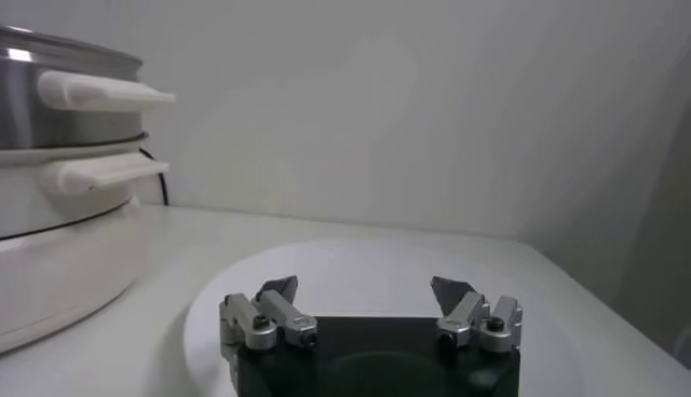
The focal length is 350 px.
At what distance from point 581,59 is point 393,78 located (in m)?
0.275

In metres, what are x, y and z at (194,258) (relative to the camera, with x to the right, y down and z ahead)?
(-0.189, 0.071, 0.431)

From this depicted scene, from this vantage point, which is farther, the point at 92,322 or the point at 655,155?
the point at 655,155

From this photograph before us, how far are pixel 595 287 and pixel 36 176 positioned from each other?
2.502ft

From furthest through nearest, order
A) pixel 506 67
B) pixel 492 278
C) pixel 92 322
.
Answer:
1. pixel 506 67
2. pixel 492 278
3. pixel 92 322

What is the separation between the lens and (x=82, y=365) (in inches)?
9.83

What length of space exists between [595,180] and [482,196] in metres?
0.178

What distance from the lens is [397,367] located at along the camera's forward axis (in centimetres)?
12.9

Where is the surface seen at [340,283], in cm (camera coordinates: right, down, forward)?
(-1.0, 9.2, 39.1)

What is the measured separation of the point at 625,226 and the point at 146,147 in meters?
0.813

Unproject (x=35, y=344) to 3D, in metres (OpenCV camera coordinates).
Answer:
(-0.236, 0.109, 0.264)

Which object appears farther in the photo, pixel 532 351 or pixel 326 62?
pixel 326 62

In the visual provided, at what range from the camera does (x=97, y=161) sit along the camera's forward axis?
10.44 inches

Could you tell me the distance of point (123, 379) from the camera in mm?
240

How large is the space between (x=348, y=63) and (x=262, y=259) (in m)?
0.332

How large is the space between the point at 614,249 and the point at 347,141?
484 millimetres

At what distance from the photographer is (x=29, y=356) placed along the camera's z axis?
0.831ft

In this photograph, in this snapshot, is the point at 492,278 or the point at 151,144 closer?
the point at 492,278

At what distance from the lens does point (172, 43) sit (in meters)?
0.557

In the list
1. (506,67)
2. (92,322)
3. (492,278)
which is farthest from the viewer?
(506,67)

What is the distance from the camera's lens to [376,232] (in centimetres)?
58.2

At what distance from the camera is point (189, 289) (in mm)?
360

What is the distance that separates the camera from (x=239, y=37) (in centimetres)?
54.6
